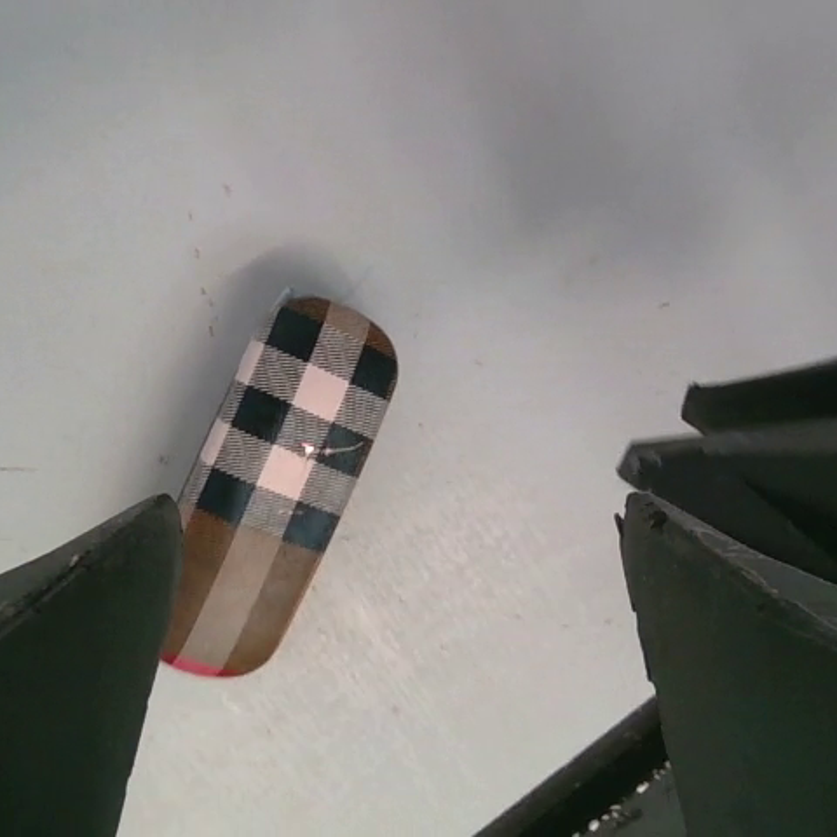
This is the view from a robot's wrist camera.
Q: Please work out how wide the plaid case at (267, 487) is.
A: 5.9 centimetres
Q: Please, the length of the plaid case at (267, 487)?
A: 15.3 centimetres
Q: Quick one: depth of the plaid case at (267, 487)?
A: 28.4 centimetres
